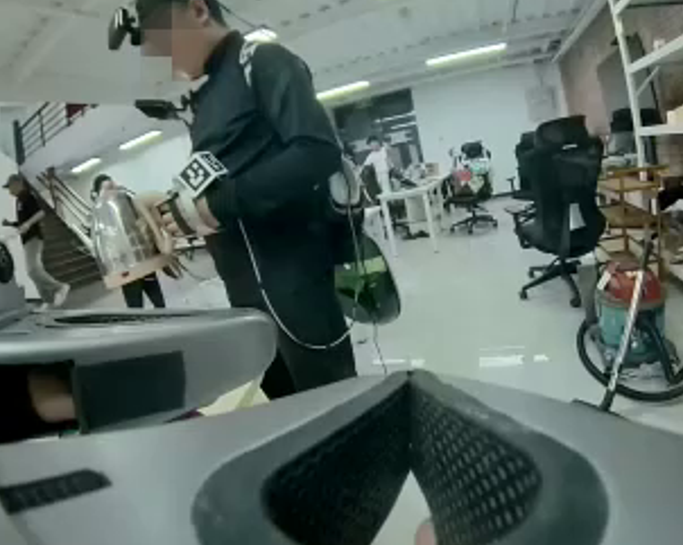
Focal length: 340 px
The picture puts the spot at pixel column 229, row 98 at a depth of 0.7 m.
Between the spot at pixel column 557, row 227 and the spot at pixel column 516, row 44, the greater distance from the camera belongs to the spot at pixel column 516, row 44.
The spot at pixel column 263, row 10 sits 2.9 m from the camera.
In the comparison between the spot at pixel column 652, row 310 and the spot at pixel column 372, row 44, the closer to the camera is the spot at pixel column 652, row 310.
The spot at pixel column 338, row 344 appears at a camera distance of 0.9 m.
